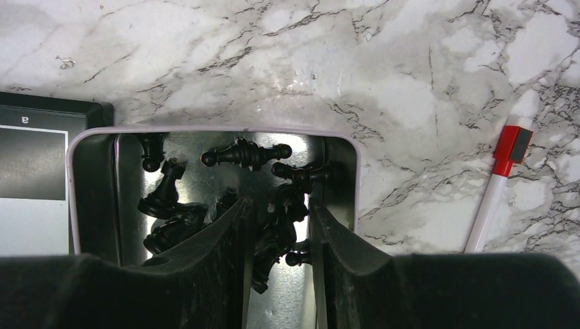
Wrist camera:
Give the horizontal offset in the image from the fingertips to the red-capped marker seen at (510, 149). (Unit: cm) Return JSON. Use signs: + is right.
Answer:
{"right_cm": 14.9}
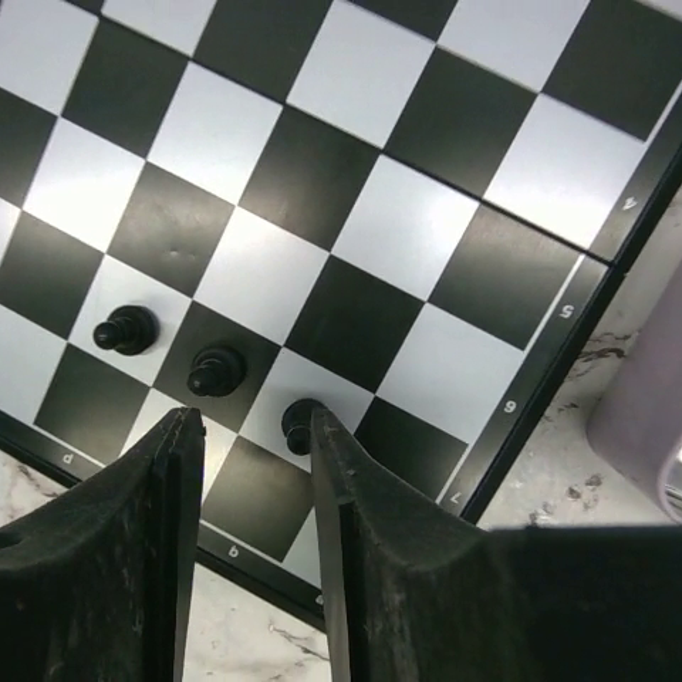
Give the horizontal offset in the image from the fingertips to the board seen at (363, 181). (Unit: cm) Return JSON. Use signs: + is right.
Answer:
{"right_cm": 3.1}
